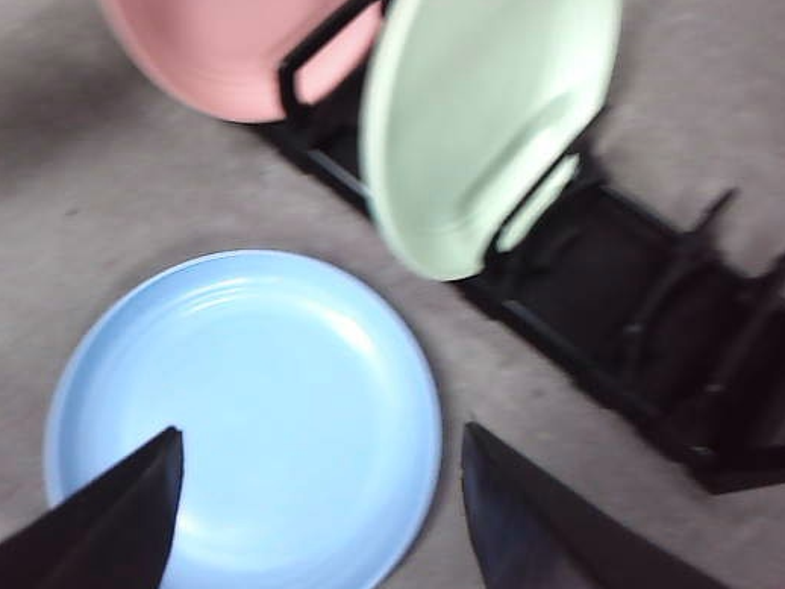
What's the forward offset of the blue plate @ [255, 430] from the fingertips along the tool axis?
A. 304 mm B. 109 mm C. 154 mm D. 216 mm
D. 216 mm

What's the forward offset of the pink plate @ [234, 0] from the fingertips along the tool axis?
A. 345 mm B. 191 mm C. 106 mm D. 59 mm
A. 345 mm

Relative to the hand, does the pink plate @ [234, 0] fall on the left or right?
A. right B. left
B. left

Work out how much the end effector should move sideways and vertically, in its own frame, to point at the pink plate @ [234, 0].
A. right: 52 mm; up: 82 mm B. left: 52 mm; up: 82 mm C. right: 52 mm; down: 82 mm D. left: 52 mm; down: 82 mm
B. left: 52 mm; up: 82 mm

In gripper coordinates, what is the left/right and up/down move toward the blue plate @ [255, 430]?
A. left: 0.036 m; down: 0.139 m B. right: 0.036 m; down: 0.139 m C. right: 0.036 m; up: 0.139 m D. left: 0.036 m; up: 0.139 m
A. left: 0.036 m; down: 0.139 m

